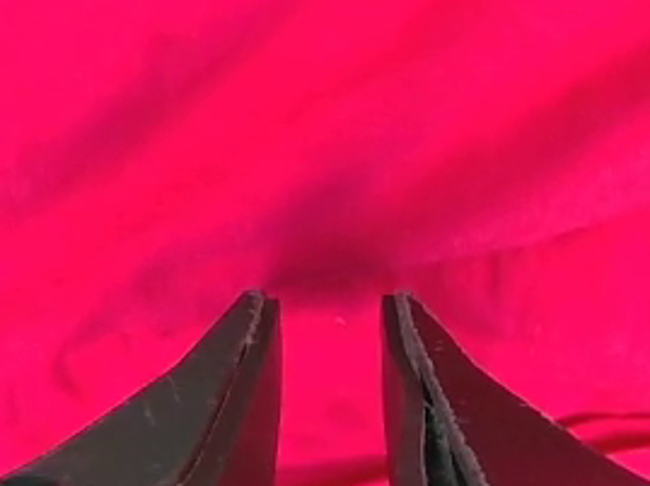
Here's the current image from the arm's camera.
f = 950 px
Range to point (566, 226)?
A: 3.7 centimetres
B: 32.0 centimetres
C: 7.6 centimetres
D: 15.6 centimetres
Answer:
D
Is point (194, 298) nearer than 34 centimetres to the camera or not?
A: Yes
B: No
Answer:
A
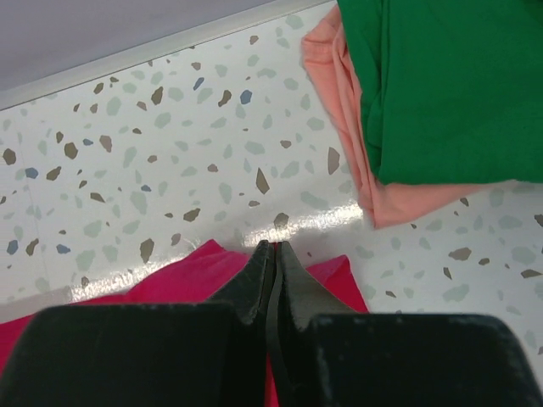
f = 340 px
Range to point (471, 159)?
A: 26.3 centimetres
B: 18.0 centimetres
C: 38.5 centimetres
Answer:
A
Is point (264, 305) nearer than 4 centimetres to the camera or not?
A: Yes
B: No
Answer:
B
